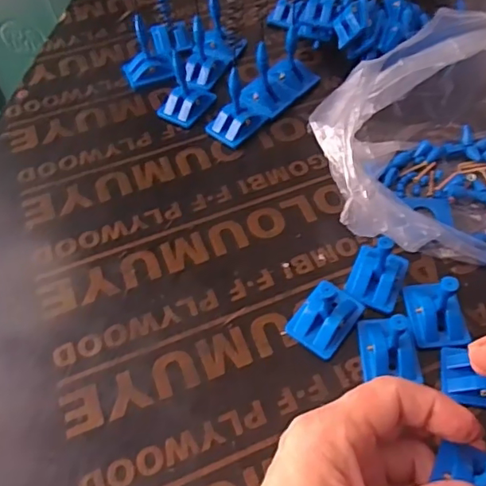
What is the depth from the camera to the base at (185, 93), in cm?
45.6
